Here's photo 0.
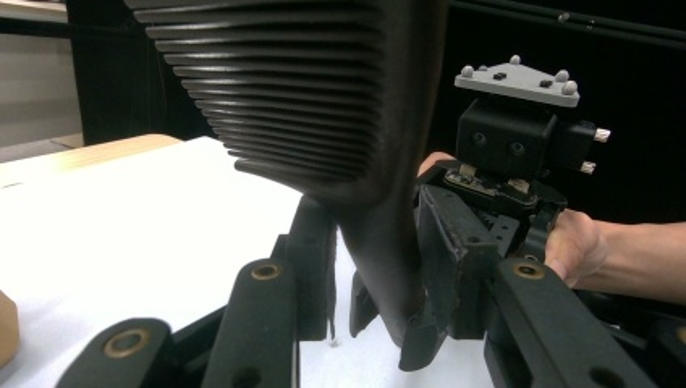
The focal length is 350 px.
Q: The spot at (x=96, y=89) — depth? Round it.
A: approximately 115 centimetres
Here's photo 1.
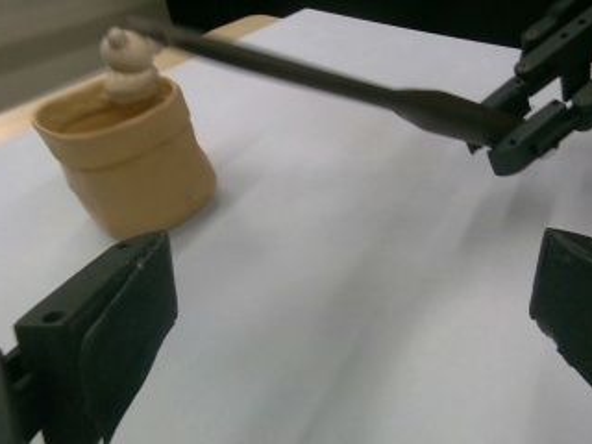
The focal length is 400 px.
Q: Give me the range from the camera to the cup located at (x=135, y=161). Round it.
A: approximately 21 centimetres
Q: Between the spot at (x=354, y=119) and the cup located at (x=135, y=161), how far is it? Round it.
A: approximately 20 centimetres
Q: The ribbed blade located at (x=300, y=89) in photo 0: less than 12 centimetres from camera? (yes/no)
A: yes
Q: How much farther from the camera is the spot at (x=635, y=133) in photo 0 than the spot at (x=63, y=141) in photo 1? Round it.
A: 55 centimetres
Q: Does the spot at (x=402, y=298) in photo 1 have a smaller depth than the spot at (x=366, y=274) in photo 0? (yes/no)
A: no
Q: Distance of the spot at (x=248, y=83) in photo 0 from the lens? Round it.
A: approximately 7 centimetres
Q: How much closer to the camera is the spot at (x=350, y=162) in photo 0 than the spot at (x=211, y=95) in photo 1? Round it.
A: 32 centimetres
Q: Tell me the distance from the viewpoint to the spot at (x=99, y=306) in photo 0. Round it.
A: approximately 24 centimetres
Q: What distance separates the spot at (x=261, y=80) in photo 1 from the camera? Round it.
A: approximately 41 centimetres
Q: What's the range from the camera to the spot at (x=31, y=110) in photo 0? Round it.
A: approximately 128 centimetres
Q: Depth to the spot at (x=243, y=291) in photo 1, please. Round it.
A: approximately 22 centimetres
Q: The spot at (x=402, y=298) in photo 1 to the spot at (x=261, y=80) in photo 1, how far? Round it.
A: approximately 29 centimetres
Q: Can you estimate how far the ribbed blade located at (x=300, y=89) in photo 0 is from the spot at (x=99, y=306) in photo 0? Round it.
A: approximately 25 centimetres
